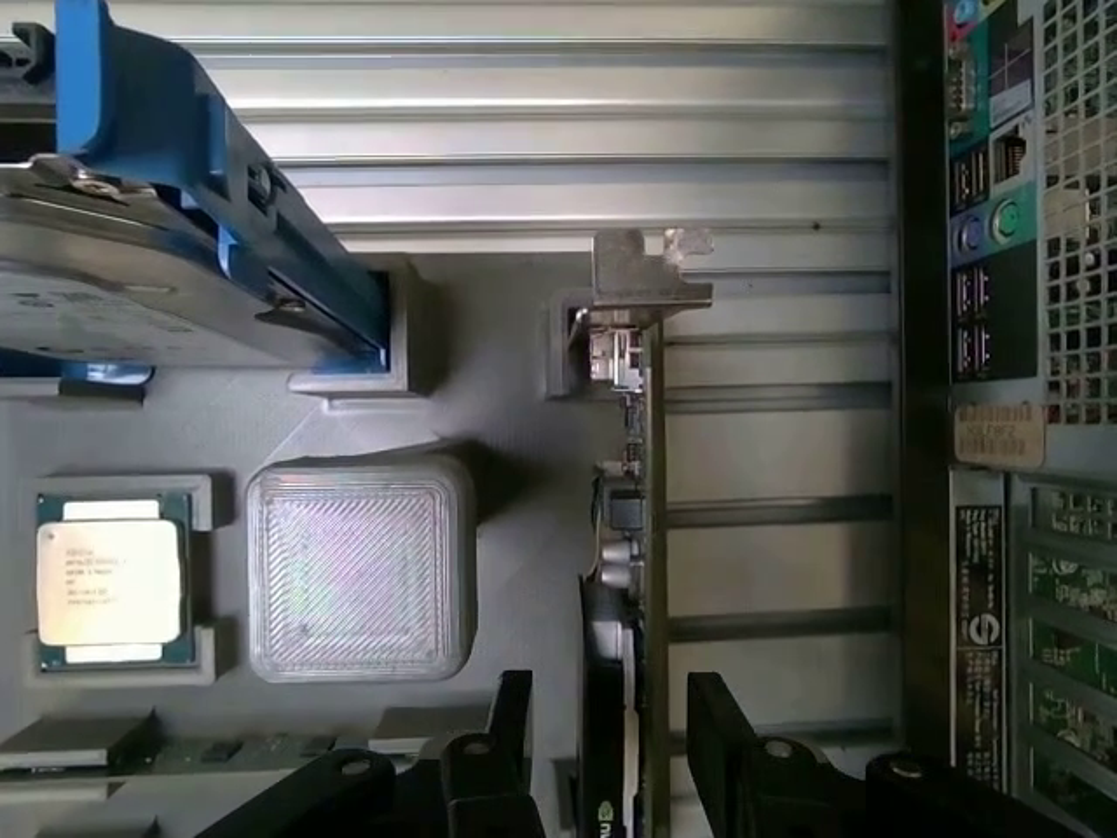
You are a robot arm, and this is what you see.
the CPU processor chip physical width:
1.7 inches
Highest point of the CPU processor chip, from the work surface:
1.0 inches
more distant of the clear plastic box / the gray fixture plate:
the gray fixture plate
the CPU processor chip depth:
8.1 inches
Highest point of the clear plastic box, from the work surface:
5.9 inches
